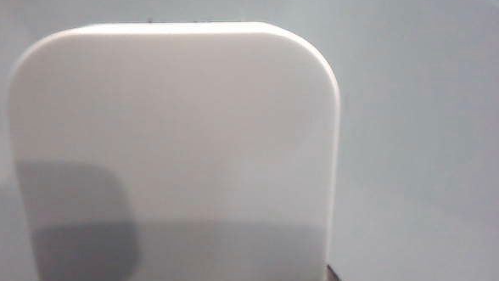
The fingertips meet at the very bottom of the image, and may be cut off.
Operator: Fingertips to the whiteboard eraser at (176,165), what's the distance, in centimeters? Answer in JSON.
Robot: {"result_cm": 3.2}
